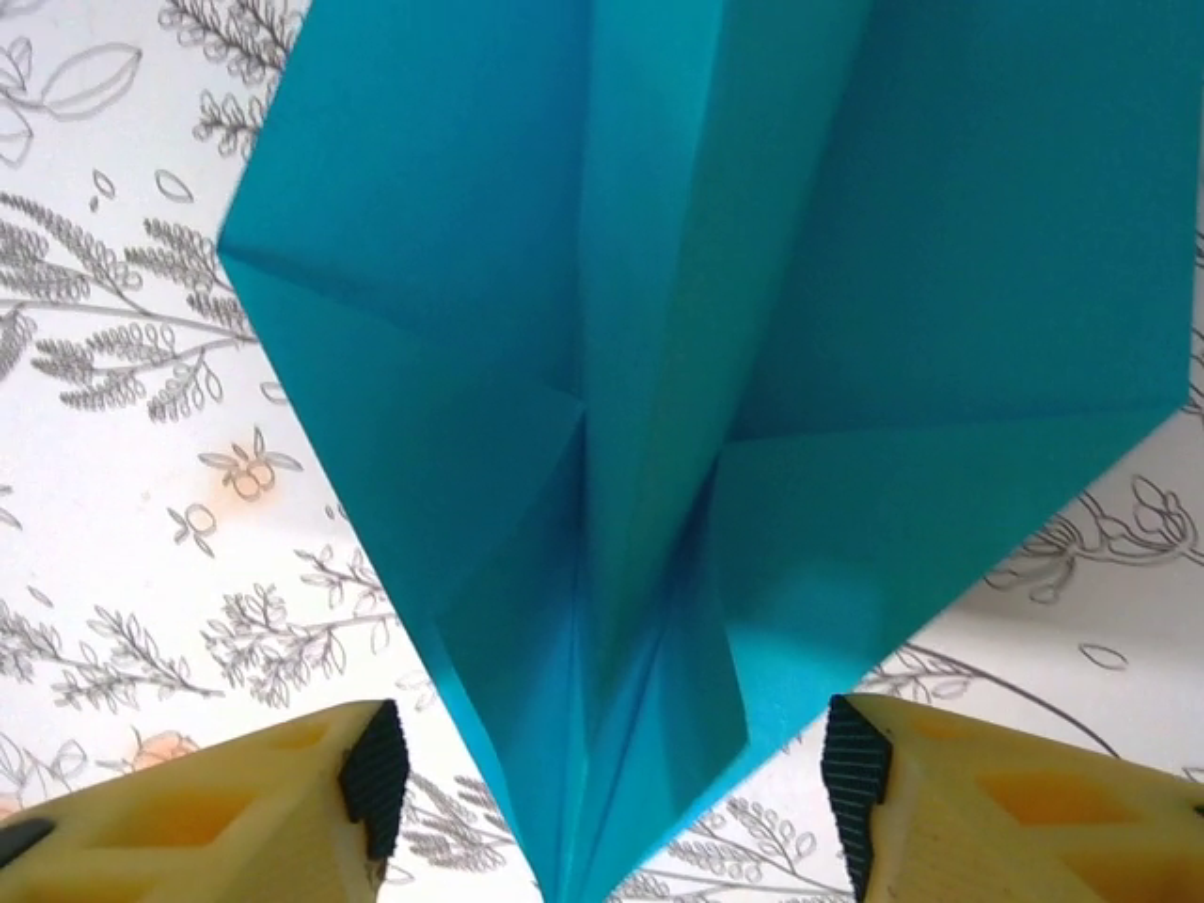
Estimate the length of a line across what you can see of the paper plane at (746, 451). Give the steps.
Real size ≈ 9.8 cm
Opposite edges: (315, 451), (1125, 451)
Size in the image = 1125 − 315 = 810 px
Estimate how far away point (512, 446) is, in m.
0.09
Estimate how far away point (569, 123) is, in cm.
8.4
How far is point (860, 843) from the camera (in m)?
0.08
